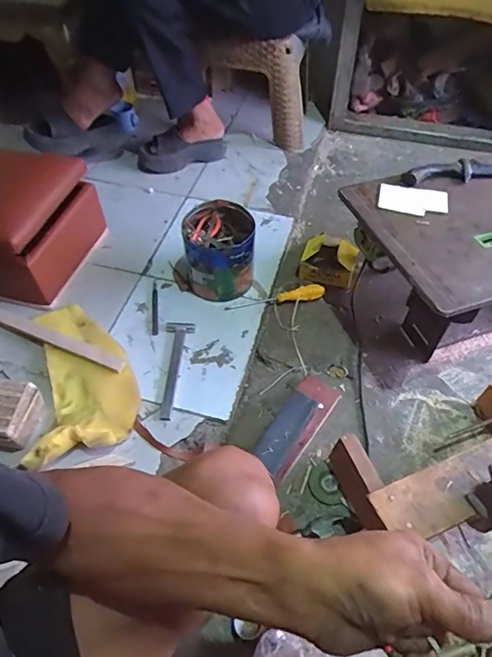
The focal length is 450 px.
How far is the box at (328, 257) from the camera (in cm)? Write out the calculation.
Edge pixels: (301, 255), (355, 267)
True span ≈ 12.6 cm
Apparent span = sqrt((355 - 301)^2 + (267 - 255)^2) = 55 px
Distance from the camera = focal length * true span / apparent span = 450 * 12.6 / 55 = 103.1 cm
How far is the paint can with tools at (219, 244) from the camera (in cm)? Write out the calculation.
Edge pixels: (215, 199), (215, 302)
True span ≈ 22.0 cm
Apparent span = 302 - 199 = 103 px
Distance from the camera = focal length * true span / apparent span = 450 * 22.0 / 103 = 96.1 cm
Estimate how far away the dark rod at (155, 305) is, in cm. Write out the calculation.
Edge pixels: (154, 282), (155, 335)
True span ≈ 11.4 cm
Apparent span = sqrt((155 - 154)^2 + (335 - 282)^2) = 53 px
Distance from the camera = focal length * true span / apparent span = 450 * 11.4 / 53 = 96.8 cm
